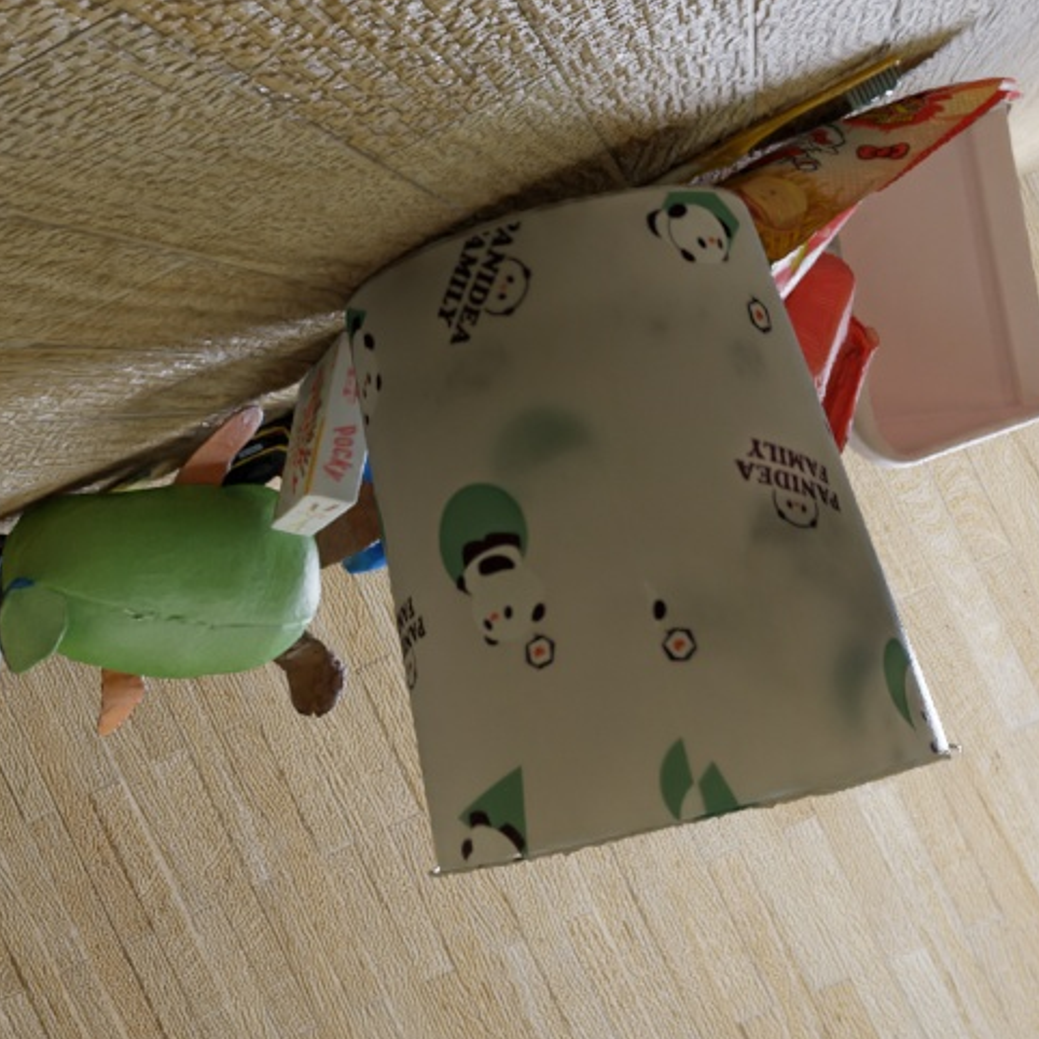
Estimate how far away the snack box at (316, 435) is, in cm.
103.3
